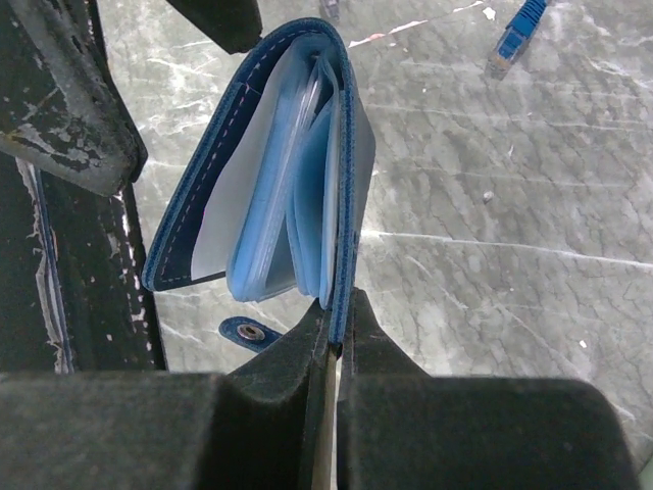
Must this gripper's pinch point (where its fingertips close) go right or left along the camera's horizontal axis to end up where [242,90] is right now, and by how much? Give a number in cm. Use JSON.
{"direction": "left", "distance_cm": 2.8}

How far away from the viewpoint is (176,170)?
30.4cm

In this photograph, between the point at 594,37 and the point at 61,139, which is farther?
the point at 594,37

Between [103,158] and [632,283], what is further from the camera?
[632,283]

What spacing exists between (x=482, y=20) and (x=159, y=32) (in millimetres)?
217

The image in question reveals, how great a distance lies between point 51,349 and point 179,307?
0.315 feet

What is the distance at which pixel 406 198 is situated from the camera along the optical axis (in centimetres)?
26.5

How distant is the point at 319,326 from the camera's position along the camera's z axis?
0.347 feet

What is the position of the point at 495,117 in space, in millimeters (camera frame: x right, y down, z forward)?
(100, -75, 255)

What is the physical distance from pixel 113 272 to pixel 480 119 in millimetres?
258

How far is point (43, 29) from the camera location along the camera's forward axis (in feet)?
0.227

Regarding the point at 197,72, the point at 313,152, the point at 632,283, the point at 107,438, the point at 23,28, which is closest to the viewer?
the point at 107,438

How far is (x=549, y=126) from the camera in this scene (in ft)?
0.810

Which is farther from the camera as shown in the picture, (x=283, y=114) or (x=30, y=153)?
(x=283, y=114)

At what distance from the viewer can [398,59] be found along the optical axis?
271 mm

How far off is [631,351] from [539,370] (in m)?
0.050

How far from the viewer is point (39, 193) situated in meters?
0.325

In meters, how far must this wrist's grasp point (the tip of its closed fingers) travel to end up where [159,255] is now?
0.061

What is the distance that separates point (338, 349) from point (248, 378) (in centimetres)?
2.5

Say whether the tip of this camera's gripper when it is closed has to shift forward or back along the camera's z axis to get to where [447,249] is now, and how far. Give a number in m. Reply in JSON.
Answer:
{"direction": "forward", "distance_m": 0.108}

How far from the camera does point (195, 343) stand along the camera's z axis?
292mm

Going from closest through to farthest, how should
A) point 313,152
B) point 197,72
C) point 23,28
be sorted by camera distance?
point 23,28 < point 313,152 < point 197,72

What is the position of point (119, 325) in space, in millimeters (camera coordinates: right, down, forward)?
(-137, 53, 306)

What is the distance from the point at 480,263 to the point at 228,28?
0.588 feet

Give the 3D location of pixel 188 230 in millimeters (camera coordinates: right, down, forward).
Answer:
(-35, -4, 117)

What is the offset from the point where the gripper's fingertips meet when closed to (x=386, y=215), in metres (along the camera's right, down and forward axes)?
(0.031, -0.036, 0.118)

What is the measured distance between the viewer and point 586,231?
23.8 centimetres
